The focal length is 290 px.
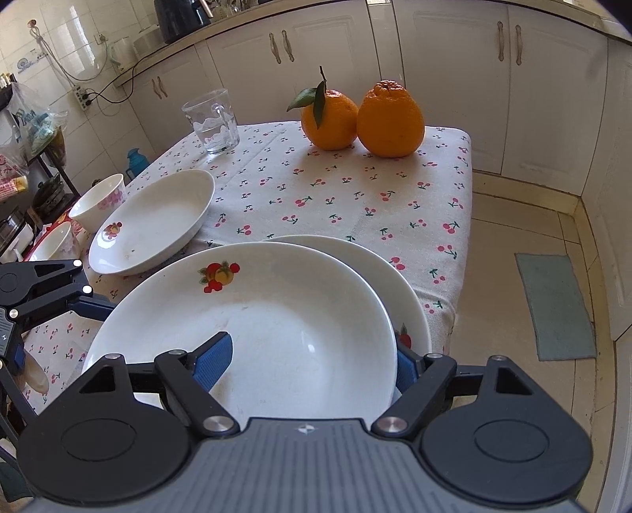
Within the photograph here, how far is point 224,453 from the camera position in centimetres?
4.7

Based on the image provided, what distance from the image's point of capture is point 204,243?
295mm

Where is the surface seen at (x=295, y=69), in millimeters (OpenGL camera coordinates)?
(-41, 812, -986)

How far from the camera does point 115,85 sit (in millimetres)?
1308

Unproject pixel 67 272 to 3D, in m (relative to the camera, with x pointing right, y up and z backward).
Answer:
(-0.178, -0.001, -0.167)

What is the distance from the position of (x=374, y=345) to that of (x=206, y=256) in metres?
0.118

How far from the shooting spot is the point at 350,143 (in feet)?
1.160

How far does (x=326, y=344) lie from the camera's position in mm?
146

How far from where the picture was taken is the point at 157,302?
0.174m

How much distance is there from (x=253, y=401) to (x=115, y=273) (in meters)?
0.210

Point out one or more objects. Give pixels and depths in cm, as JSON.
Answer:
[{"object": "worktop", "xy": [355, 205], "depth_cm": 28.2}, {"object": "white round fruit-print plate", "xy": [253, 316], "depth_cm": 17.2}, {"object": "white oval fruit-print dish", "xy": [152, 223], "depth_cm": 36.1}]

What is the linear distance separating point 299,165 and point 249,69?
1050 millimetres

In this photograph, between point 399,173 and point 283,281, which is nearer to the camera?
point 283,281

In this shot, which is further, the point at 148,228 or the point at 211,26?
the point at 211,26

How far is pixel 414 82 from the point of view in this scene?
83.2cm

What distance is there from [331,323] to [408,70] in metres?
1.041

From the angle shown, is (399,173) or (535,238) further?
(535,238)

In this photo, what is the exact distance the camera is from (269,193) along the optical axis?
330mm
